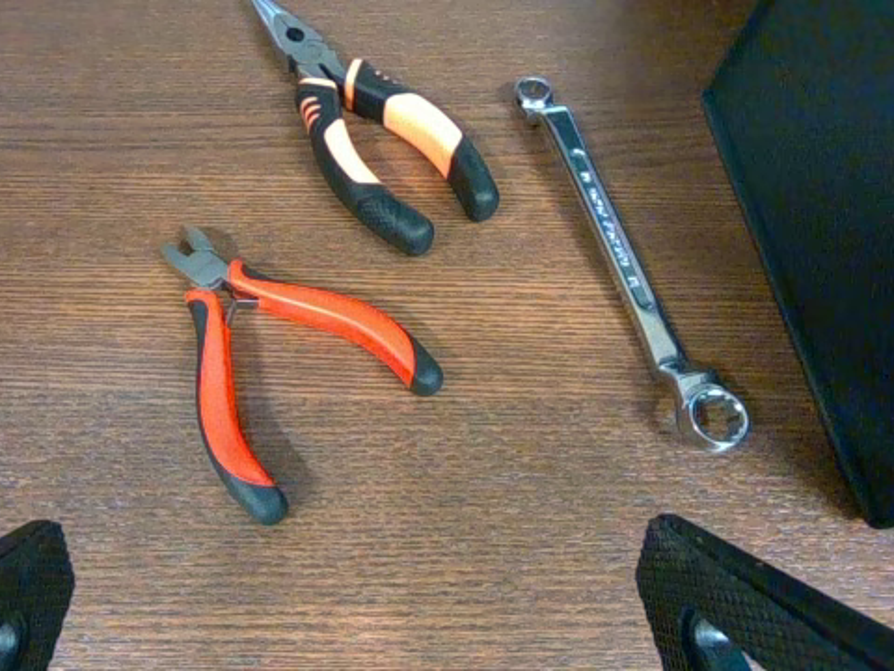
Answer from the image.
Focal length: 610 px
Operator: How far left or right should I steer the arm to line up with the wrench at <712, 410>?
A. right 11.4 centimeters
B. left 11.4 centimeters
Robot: A
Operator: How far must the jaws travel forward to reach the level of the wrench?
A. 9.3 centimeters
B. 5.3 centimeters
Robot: A
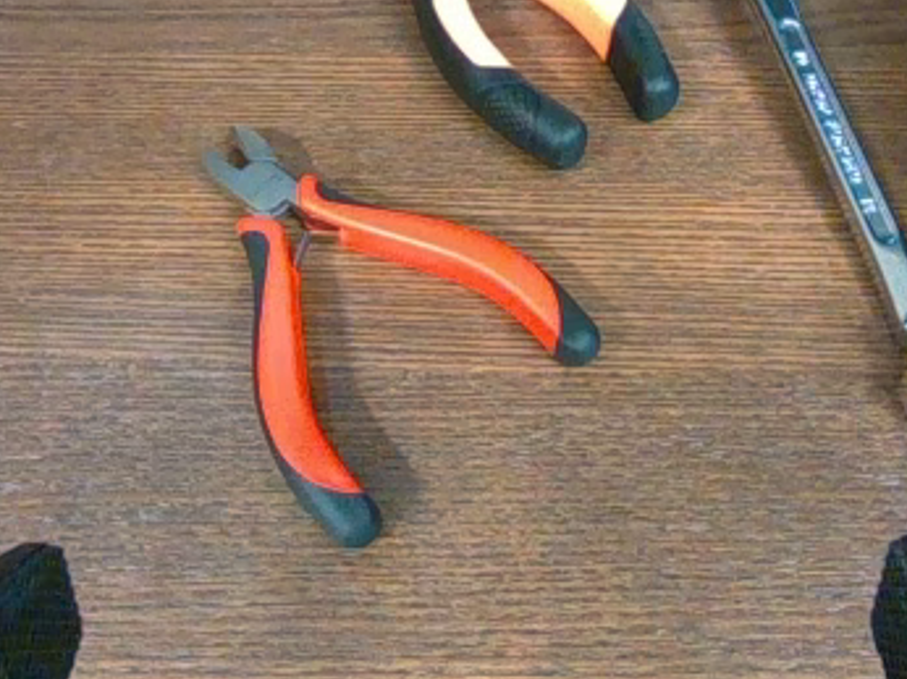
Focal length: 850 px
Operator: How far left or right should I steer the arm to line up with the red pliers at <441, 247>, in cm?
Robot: Left 0.9 centimeters
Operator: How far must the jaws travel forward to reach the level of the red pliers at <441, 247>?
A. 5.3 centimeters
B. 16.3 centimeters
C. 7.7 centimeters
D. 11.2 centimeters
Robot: D
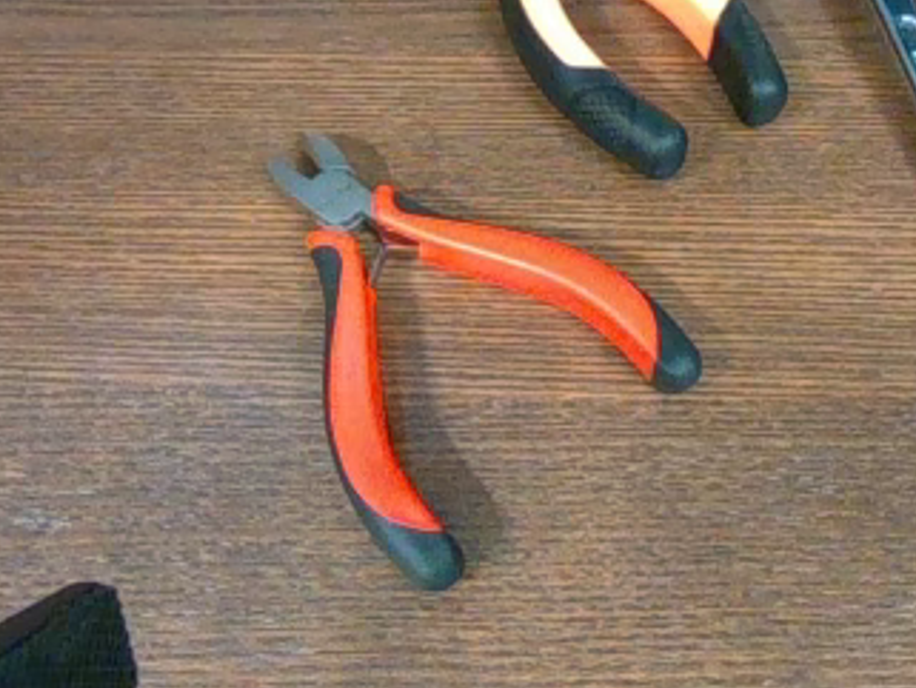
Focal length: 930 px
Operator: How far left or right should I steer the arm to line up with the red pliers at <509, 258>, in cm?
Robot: Left 1.3 centimeters
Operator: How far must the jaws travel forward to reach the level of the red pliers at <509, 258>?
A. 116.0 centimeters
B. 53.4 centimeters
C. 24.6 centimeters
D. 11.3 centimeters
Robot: D
